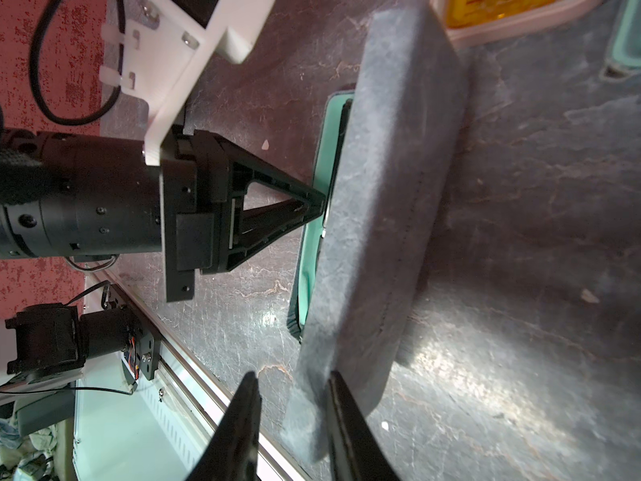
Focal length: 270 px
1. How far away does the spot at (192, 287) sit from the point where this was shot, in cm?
12.2
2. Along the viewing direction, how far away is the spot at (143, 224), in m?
0.120
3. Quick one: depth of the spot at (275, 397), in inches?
9.3
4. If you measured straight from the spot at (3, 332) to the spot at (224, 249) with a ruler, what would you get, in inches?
14.1
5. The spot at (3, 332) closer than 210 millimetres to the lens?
nope
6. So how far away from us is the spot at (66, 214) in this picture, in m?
0.104
